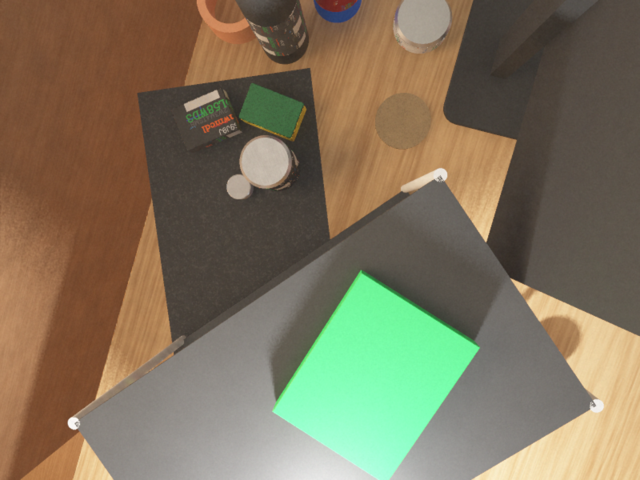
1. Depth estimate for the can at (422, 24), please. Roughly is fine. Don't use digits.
six hundred seventy millimetres
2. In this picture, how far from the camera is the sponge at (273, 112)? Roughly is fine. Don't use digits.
six hundred ninety-two millimetres
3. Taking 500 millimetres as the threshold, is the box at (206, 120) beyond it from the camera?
yes
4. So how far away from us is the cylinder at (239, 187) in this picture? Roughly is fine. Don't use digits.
seven hundred twenty-two millimetres
